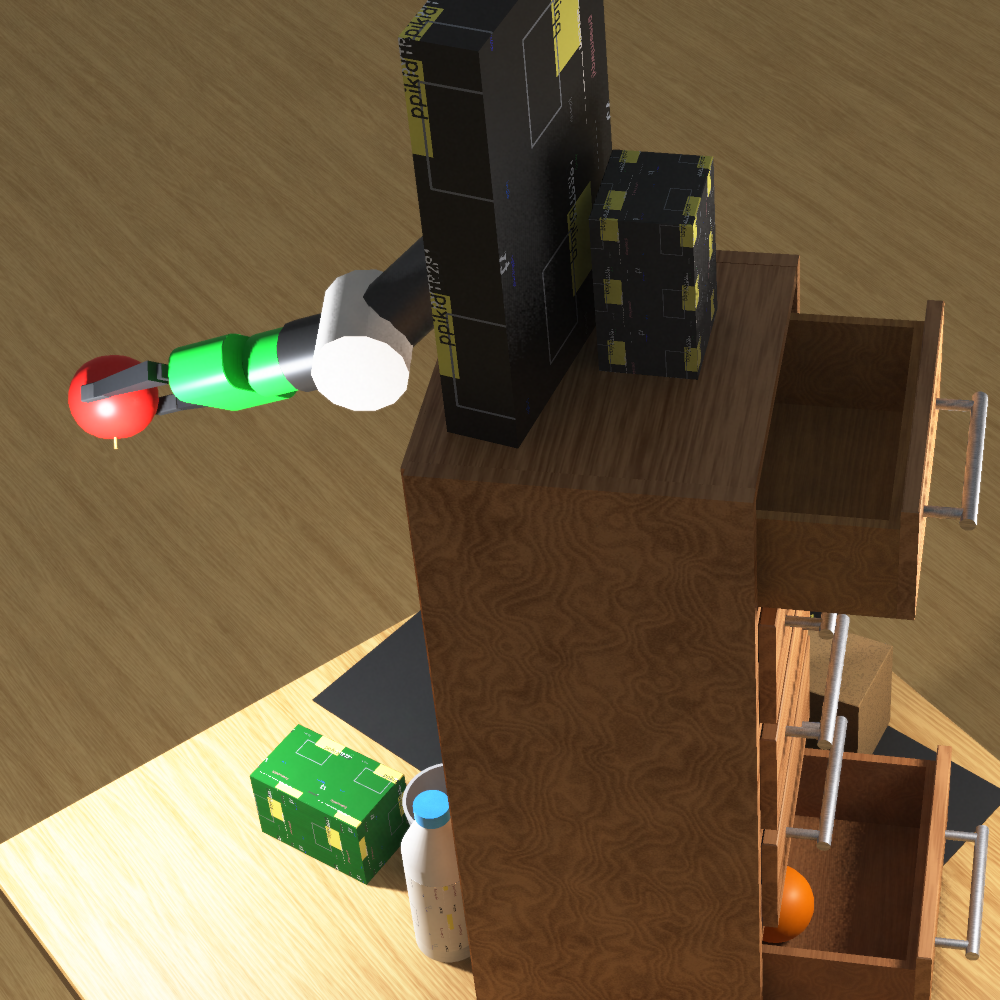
The estimated distance from the box @ 507,196 to the spot at 119,255 is 2.68m.
The photo places the spot at 922,366 at a depth of 1.72m.
The z-distance from the camera to the spot at 815,713 is 2.18m.
The distance from the camera to the bottle @ 434,880 is 2.03m.
Looking at the spot at 819,66 and the box @ 507,196, the camera sits closer to the box @ 507,196.
